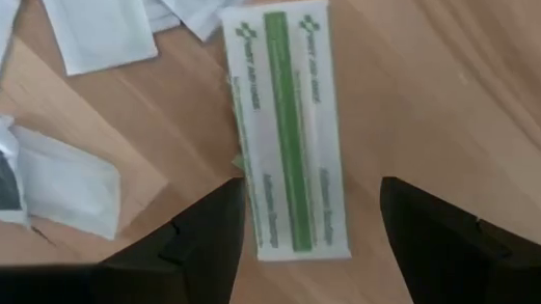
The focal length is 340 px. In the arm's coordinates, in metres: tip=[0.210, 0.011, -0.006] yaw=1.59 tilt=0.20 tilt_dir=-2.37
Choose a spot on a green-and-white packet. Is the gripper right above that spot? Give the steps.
Green-and-white packet: at (276, 33)
Where the gripper would land: (320, 176)
Offset right in the picture ≈ -0.015 m
Offset up in the picture ≈ 0.049 m
Picture right, in the arm's axes = (cos(yaw), sin(yaw)) = (cos(1.59), sin(1.59)) = (-0.019, 1.000)
Picture up, in the arm's axes = (-sin(yaw), cos(yaw)) = (-1.000, -0.019)
Move = offset right × picture right + offset up × picture up = -0.015 × (-0.019, 1.000) + 0.049 × (-1.000, -0.019) = (-0.049, -0.016) m
Target = tip + move = (0.210, 0.011) + (-0.049, -0.016) = (0.161, -0.005) m
Length of the move = √((-0.049)² + (-0.016)²) = 0.052 m
Lined up (within 0.02 m)? 0.052 ≥ 0.02, so no
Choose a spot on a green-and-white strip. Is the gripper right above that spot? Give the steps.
Green-and-white strip: at (291, 132)
Where the gripper would land: (320, 176)
Offset right in the picture ≈ -0.011 m
Offset up in the picture ≈ 0.016 m
Picture right, in the arm's axes = (cos(yaw), sin(yaw)) = (cos(1.59), sin(1.59)) = (-0.019, 1.000)
Picture up, in the arm's axes = (-sin(yaw), cos(yaw)) = (-1.000, -0.019)
Move = offset right × picture right + offset up × picture up = -0.011 × (-0.019, 1.000) + 0.016 × (-1.000, -0.019) = (-0.016, -0.011) m
Target = tip + move = (0.210, 0.011) + (-0.016, -0.011) = (0.194, 0.000) m
Length of the move = √((-0.016)² + (-0.011)²) = 0.019 m
Lined up (within 0.02 m)? 0.019 < 0.02, so yes
